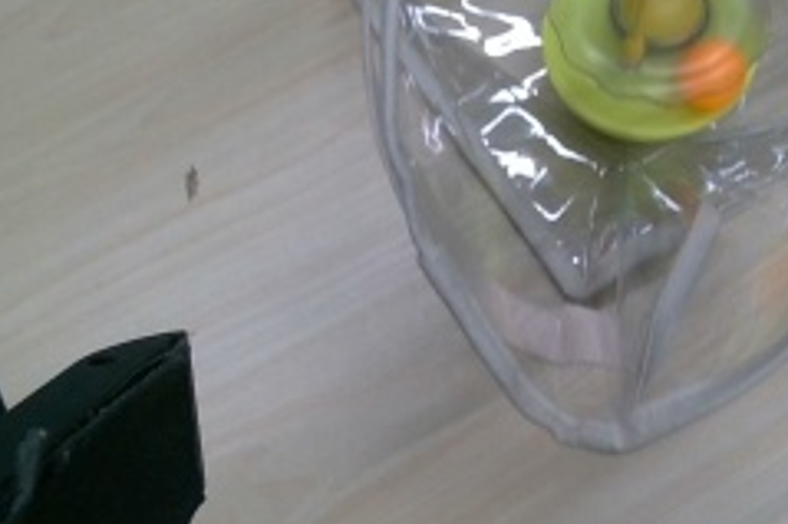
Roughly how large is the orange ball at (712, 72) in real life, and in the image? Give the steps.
True span ≈ 2.7 cm
Edge pixels: (712, 41), (712, 113)
Span in pixels = 113 - 41 = 72 px
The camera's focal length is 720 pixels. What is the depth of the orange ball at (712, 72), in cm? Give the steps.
Depth = focal length · true span / span in pixels = 720 · 2.7 / 72 = 27.0 cm
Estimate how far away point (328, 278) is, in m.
0.310
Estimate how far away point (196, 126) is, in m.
0.329
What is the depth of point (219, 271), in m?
0.312
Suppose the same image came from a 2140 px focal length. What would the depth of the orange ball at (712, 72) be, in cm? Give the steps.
Depth = focal length · true span / span in pixels = 2140 · 2.7 / 72 = 80.2 cm
